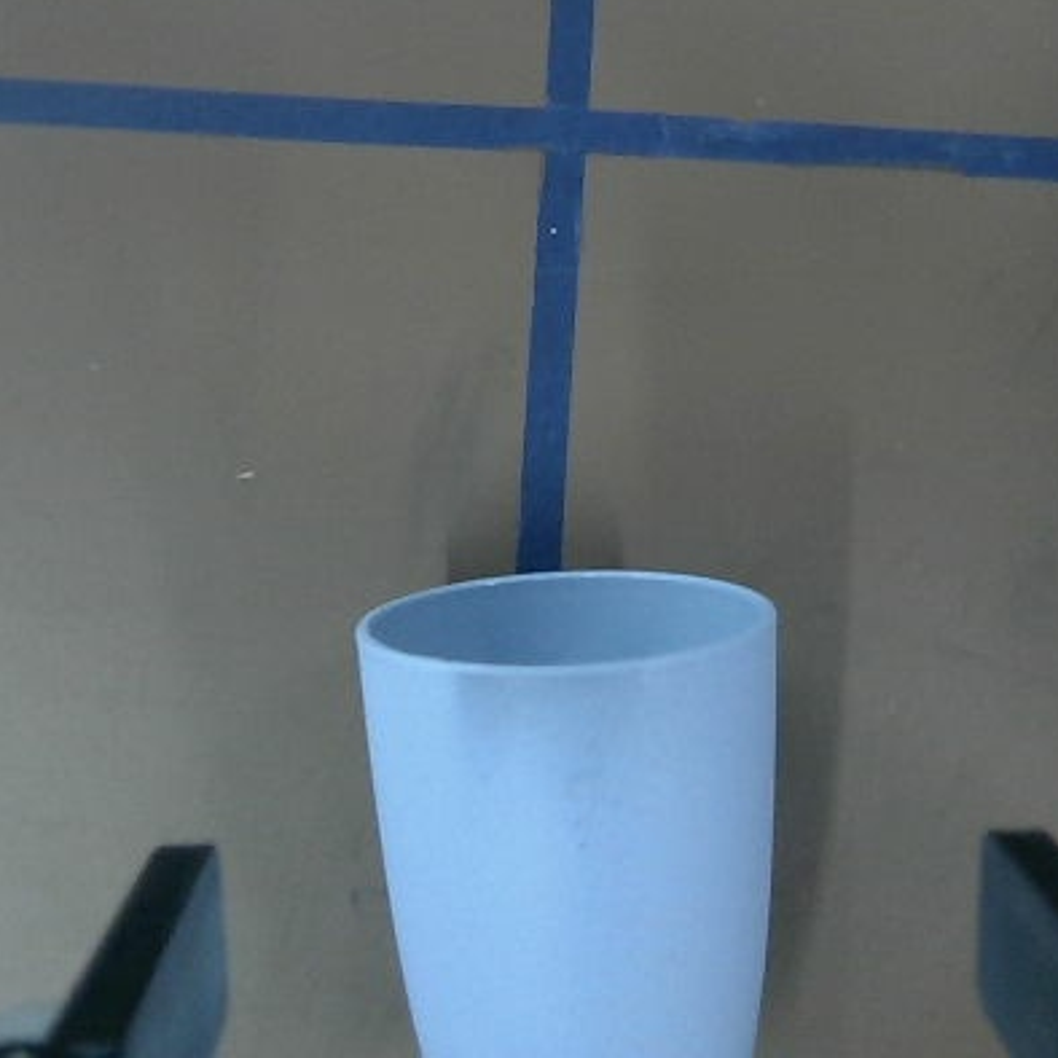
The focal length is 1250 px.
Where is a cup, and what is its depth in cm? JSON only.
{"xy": [573, 817], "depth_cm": 20.3}
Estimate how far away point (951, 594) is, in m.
0.279
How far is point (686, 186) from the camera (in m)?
0.279
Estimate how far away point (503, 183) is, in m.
0.278
